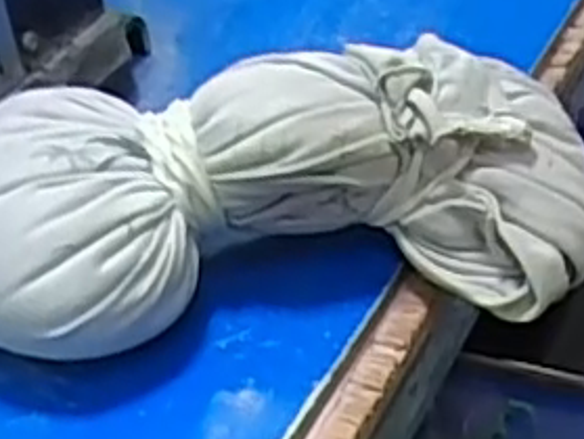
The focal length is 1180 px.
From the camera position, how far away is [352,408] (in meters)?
0.241

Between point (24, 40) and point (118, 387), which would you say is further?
point (24, 40)

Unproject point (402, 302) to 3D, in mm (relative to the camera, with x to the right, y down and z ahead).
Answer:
(24, 18, 260)

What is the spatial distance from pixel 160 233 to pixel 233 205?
0.017m

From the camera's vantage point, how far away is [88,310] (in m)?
0.228

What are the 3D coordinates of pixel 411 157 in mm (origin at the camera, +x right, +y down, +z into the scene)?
(25, -13, 244)

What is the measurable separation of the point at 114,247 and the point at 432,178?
0.067 metres

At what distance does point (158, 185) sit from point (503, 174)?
0.071 m

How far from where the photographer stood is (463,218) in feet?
0.802

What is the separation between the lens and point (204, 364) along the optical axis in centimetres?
24.6

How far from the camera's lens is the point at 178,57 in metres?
0.335

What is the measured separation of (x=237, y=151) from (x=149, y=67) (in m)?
0.103

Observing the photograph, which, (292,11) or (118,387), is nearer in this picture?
(118,387)

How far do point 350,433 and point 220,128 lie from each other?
66 millimetres

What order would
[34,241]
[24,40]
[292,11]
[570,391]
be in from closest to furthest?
[34,241] → [24,40] → [292,11] → [570,391]

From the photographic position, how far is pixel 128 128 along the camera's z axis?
0.245m

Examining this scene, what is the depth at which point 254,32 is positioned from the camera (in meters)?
0.339

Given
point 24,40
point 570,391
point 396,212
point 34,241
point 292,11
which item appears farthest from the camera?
point 570,391

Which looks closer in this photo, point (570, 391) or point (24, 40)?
point (24, 40)

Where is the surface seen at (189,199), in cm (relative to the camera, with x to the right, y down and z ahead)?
(-2.1, -0.4, 24.1)

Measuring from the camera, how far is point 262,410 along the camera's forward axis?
23.6cm

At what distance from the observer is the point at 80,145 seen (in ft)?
0.784

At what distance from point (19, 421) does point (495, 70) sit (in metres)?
0.124
